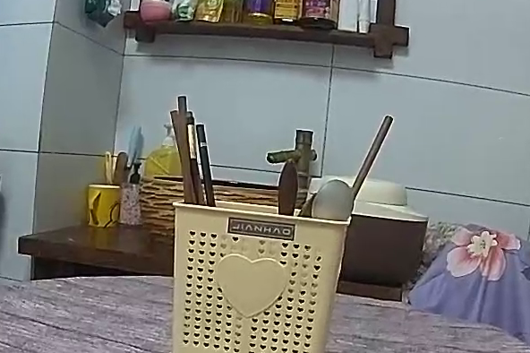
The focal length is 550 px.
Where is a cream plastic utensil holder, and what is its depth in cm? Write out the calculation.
Location: (255, 277)
Edges: (174, 288), (330, 313)
Size in the image = √((330 - 174)² + (313 - 288)²) = 158 px
True size ≈ 12.8 cm
Depth = focal length · true size / size in the image = 550 · 12.8 / 158 = 44.6 cm
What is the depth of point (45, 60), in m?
1.133
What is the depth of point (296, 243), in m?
0.419
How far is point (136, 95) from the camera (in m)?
1.511
